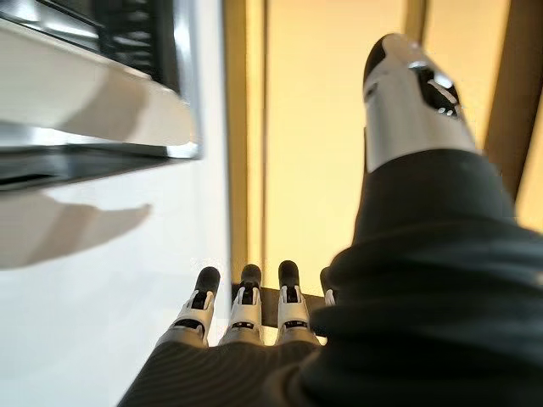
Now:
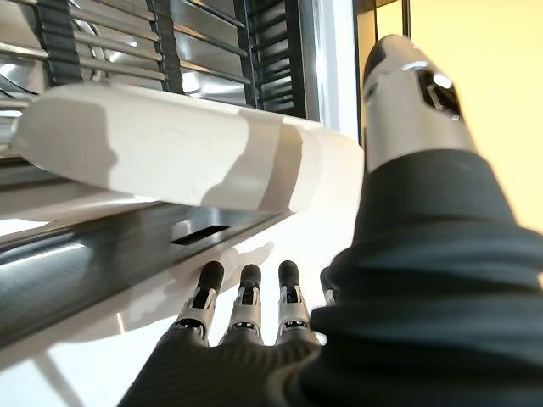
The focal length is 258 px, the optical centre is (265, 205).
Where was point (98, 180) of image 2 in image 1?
out of view
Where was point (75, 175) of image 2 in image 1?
out of view
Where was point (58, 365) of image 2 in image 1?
out of view
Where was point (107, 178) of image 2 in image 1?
out of view
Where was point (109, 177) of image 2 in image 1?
out of view
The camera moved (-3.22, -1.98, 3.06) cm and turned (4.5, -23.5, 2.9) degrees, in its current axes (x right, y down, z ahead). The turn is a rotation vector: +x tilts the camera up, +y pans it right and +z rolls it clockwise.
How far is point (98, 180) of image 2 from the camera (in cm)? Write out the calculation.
Same point in image 1: out of view, so can't triangulate
Depth: about 8.3 cm
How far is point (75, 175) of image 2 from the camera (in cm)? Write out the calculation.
Same point in image 1: out of view, so can't triangulate
Depth: about 8.4 cm
